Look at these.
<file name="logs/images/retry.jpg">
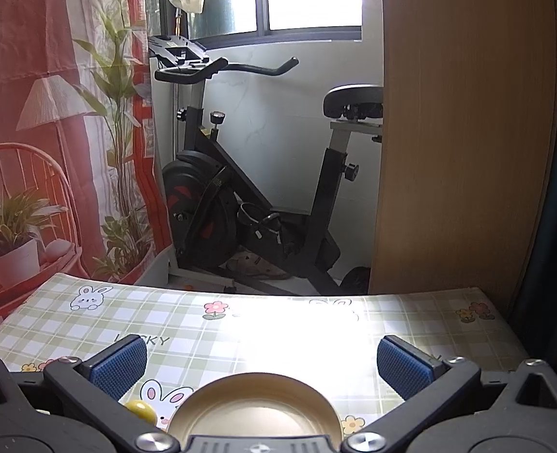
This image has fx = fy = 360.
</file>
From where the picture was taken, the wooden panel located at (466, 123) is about 54 cm away.
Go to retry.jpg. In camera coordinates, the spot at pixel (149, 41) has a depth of 116 cm.
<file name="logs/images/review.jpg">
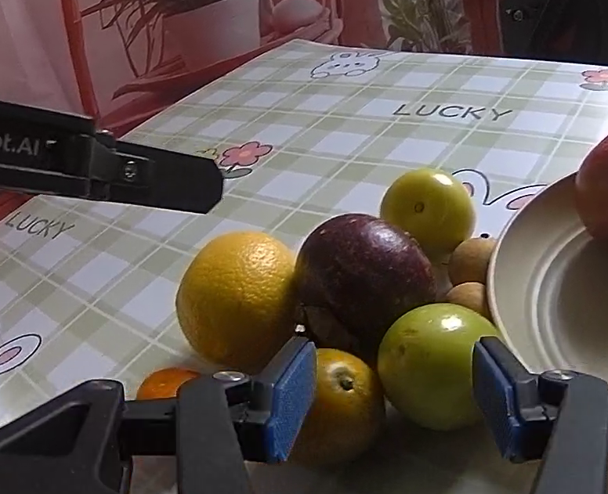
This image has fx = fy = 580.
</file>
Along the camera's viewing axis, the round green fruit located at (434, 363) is 19 cm out.
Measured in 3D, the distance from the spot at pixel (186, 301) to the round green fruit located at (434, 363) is 11 cm.
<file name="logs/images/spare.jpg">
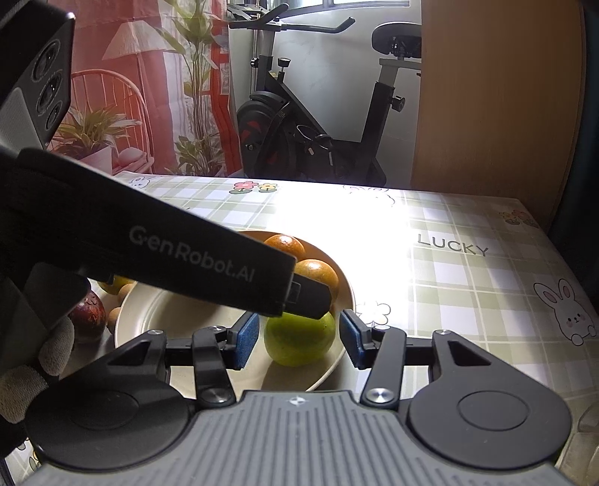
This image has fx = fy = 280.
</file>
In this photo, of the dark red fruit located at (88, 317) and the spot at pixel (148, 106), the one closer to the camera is the dark red fruit located at (88, 317).
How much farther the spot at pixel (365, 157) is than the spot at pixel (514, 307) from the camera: 74 cm.
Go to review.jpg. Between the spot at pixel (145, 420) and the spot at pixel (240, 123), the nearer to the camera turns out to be the spot at pixel (145, 420).
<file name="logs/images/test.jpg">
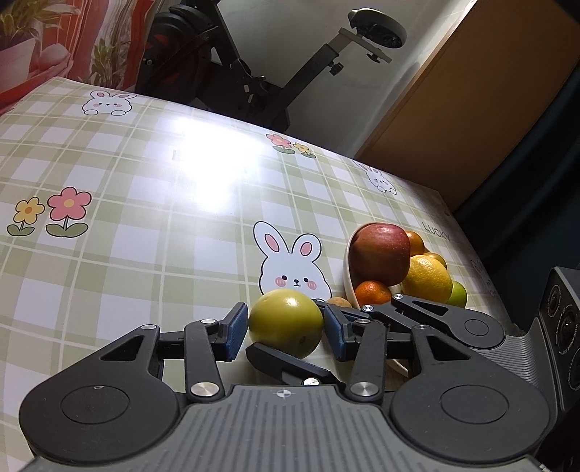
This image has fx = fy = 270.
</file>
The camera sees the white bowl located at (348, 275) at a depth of 23 cm.
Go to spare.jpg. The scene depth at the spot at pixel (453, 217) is 35 cm.
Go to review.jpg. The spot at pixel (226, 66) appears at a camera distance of 79 cm.
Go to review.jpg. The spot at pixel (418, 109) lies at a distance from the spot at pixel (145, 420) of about 40 cm.
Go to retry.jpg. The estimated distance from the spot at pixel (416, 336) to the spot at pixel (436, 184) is 27 cm.
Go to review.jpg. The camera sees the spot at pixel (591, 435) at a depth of 7 cm.
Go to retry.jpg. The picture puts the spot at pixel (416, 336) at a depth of 51 cm.
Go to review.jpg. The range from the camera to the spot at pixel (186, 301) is 25 cm.
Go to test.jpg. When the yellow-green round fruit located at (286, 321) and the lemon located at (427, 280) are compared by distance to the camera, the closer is the yellow-green round fruit.
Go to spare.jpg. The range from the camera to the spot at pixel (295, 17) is 105 cm.
